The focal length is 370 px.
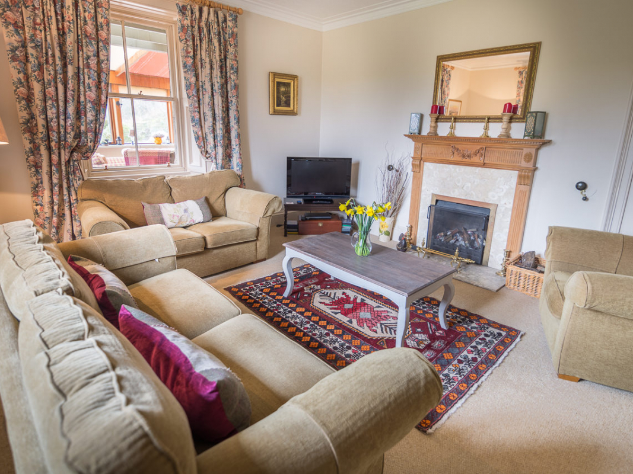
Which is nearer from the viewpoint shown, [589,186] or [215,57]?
[589,186]

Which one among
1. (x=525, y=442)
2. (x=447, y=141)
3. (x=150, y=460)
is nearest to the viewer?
(x=150, y=460)

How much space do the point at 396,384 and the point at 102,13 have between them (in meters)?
3.86

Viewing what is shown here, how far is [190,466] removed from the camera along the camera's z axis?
2.13 ft

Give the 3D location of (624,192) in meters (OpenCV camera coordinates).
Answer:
(2.49, -0.36, 2.94)

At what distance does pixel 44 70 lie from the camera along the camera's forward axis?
3.02 m

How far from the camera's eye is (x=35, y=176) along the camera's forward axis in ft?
10.3

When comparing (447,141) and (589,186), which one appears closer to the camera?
(589,186)

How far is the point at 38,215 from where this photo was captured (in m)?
3.22

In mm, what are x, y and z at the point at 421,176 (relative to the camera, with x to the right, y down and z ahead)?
(1219, -706, 4259)

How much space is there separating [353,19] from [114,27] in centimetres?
272

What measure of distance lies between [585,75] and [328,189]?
9.20 feet

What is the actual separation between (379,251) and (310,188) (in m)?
2.19

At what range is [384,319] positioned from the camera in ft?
8.87

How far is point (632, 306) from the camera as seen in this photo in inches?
68.8

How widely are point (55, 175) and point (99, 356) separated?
10.3ft

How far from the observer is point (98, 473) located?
540 millimetres

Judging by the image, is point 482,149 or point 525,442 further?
point 482,149

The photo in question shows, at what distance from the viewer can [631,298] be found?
5.72 feet

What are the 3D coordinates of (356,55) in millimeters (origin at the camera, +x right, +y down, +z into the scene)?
(515, -2318, 4687)

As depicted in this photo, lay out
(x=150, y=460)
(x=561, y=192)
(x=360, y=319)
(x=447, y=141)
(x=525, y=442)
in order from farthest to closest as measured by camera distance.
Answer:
1. (x=447, y=141)
2. (x=561, y=192)
3. (x=360, y=319)
4. (x=525, y=442)
5. (x=150, y=460)

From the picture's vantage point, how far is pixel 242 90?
445 cm

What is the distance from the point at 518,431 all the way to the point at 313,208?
11.0ft
